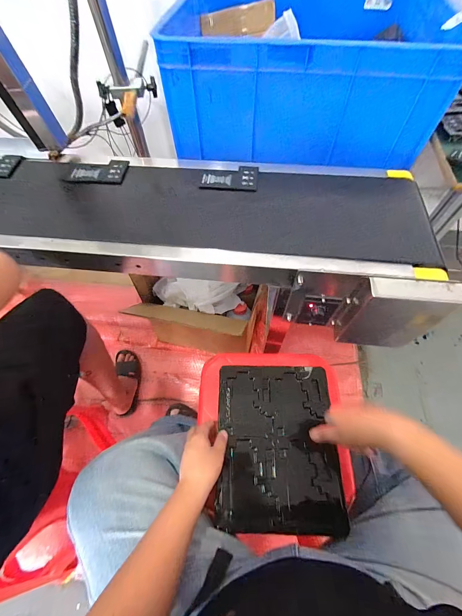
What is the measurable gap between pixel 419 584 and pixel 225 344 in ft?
2.128

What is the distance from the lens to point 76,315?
74.3 centimetres

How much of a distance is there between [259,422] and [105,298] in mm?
1116

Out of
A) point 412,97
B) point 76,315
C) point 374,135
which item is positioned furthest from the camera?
point 76,315

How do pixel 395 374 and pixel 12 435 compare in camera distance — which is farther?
pixel 395 374

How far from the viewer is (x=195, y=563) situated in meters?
0.362

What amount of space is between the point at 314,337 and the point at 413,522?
715mm

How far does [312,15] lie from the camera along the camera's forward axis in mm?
745

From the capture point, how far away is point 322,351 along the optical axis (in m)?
1.114

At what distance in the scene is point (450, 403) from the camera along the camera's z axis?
1043 mm

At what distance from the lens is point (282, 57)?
48.3 cm

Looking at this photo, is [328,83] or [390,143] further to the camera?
[390,143]

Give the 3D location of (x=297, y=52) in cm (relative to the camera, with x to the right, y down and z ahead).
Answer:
(11.7, -45.2, 47.2)

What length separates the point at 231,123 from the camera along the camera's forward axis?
591mm

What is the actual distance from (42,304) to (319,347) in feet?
3.198

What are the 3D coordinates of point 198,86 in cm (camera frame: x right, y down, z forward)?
(-6.6, -44.7, 53.5)

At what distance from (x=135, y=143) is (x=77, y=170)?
358mm

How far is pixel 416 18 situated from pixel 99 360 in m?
1.253

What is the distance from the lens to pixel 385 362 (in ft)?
3.512

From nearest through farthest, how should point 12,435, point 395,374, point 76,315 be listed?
point 12,435
point 76,315
point 395,374

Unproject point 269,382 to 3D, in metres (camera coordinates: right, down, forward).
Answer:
(0.079, 0.154, 0.546)

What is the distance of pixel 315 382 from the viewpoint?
53.9 cm

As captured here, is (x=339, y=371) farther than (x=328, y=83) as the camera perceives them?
Yes
